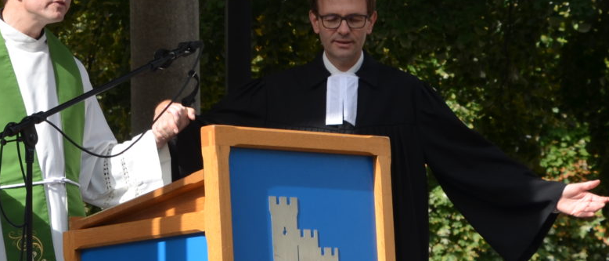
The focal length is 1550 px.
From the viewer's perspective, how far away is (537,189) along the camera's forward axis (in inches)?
224

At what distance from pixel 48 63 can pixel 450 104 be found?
32.9 feet

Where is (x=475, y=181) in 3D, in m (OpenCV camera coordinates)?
(0.64, 0.19, 5.82)

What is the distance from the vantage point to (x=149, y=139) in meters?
5.68

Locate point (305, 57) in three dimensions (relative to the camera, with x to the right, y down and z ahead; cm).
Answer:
(1, -57, 1218)

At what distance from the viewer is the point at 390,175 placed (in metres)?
5.34

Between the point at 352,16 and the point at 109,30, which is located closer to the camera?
the point at 352,16

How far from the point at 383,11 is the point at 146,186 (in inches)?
213

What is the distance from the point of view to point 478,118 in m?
12.2

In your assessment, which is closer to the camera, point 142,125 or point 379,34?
point 142,125

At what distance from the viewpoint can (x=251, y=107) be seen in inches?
238

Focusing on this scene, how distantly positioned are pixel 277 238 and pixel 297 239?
0.23 ft

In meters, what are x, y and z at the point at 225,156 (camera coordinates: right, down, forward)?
(-0.24, 0.08, 4.59)

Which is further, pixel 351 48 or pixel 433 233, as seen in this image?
pixel 433 233

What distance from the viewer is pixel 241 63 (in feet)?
22.0

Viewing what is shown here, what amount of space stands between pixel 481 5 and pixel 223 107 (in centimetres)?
512

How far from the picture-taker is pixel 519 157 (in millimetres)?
12276

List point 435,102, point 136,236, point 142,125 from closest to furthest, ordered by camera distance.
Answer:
point 136,236 → point 435,102 → point 142,125

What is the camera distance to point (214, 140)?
4564 mm

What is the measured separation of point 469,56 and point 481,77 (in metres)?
0.30

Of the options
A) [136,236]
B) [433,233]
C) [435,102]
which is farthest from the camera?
[433,233]

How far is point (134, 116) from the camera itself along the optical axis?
29.3 ft

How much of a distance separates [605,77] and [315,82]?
6014mm
